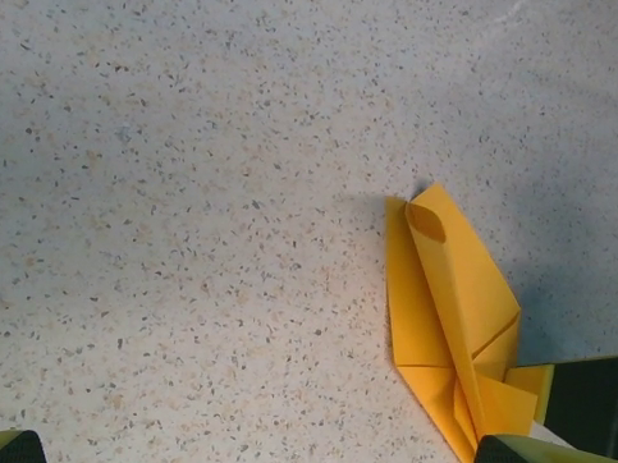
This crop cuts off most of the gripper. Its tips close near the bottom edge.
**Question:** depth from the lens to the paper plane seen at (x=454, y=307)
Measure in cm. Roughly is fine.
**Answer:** about 29 cm

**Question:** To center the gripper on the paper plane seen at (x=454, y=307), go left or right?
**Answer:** right

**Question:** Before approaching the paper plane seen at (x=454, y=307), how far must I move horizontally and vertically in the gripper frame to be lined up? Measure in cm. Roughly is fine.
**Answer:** right: 11 cm; down: 8 cm

